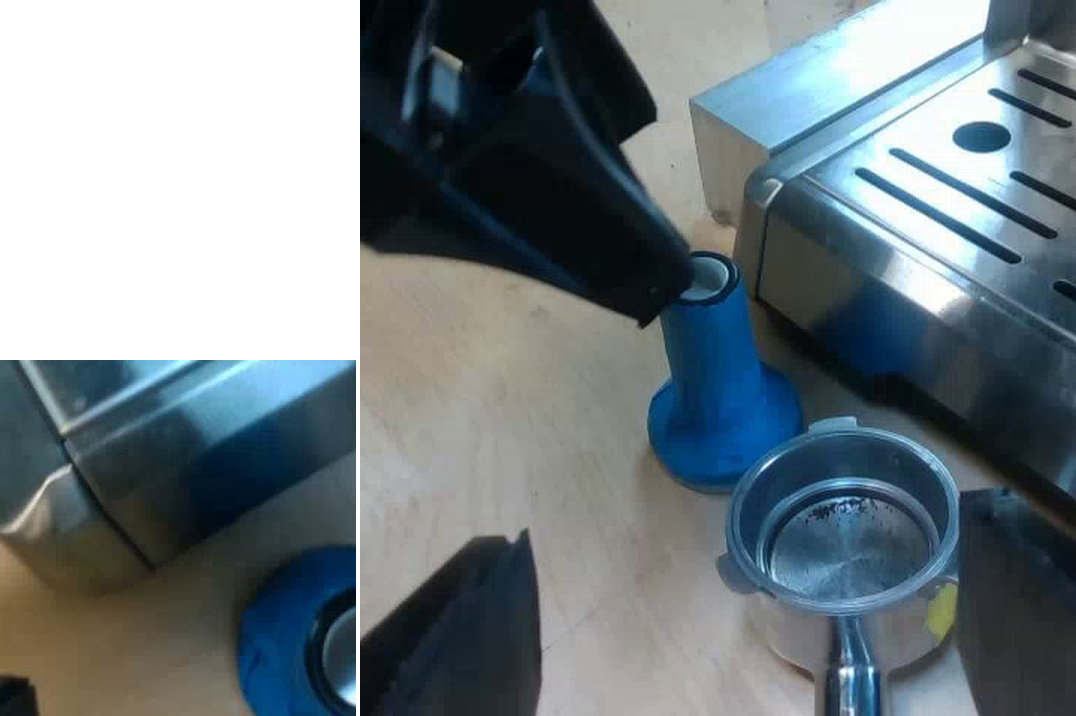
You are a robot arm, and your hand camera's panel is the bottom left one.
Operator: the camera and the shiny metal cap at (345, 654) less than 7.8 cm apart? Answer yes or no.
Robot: No.
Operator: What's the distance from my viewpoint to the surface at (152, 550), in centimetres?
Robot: 18.7 cm.
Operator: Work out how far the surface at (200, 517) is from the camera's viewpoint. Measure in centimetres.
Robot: That's 18.5 cm.
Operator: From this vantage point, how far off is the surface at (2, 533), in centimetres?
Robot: I'd estimate 16.6 cm.
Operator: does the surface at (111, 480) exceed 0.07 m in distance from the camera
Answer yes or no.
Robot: Yes.
